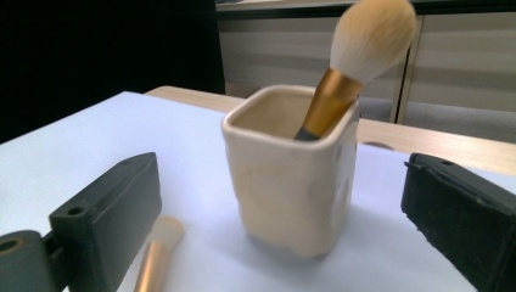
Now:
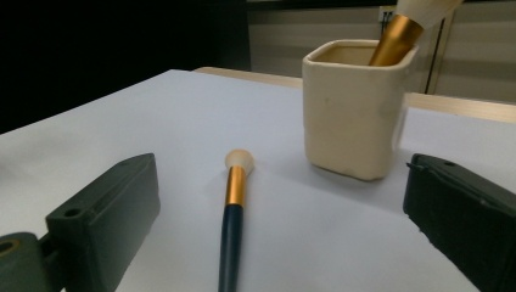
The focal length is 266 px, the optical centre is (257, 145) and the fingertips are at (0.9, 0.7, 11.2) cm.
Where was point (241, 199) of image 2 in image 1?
[154, 288]
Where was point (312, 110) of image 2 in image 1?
[237, 180]
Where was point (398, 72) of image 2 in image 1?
[325, 150]
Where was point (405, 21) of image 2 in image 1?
[339, 76]
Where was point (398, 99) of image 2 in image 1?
[332, 175]
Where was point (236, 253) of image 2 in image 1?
out of view
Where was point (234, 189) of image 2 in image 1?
[147, 274]
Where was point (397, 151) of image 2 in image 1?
[345, 214]
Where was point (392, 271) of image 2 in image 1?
out of view
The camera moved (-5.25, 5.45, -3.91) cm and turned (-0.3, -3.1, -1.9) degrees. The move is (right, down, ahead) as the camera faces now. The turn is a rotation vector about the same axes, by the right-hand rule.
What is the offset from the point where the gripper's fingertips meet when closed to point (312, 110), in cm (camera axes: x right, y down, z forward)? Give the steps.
Same point in image 1: (237, 180)
Lens distortion: small
Without the rotation = (237, 180) rotated by (0.3, 3.1, 1.9) degrees = (250, 178)
Parallax in y = 178 − 110 = 68 px
Pixels from centre = 178 − 145 = 33 px
Depth = (focal length × move down − pixels from centre × move ahead) ÷ parallax = (266 × 5.45 − 33 × (-3.91)) ÷ 68 = (1449.7 − (-129.03)) ÷ 68 = 1578.73 ÷ 68 = 23.2 cm
Right of the camera = (x − centre x) × depth ÷ focal length = (312 − 257) × 23.2 ÷ 266 = 4.8 cm
Down from the camera = (y − centre y) × depth ÷ focal length = (110 − 145) × 23.2 ÷ 266 = -3.1 cm
Offset = (right, down, depth) − fingertips = (4.8, -3.1, 23.2) − (0.9, 0.7, 11.2) = (3.9, -3.8, 12.0) cm
Between the fingers? no
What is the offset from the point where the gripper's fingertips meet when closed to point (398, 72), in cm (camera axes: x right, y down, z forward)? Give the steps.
Same point in image 1: (325, 150)
Lens distortion: small
Without the rotation = (325, 150) rotated by (0.3, 3.1, 1.9) degrees = (340, 151)
Parallax in y = 151 − 72 = 79 px
Pixels from centre = 151 − 145 = 6 px
Depth = (focal length × move down − pixels from centre × move ahead) ÷ parallax = (266 × 5.45 − 6 × (-3.91)) ÷ 79 = (1449.7 − (-23.46)) ÷ 79 = 1473.16 ÷ 79 = 18.6 cm
Right of the camera ≈ 10.0 cm
Down from the camera ≈ -5.2 cm
Offset = (right, down, depth) − fingertips = (10.0, -5.2, 18.6) − (0.9, 0.7, 11.2) = (9.1, -5.9, 7.4) cm
Between the fingers? no
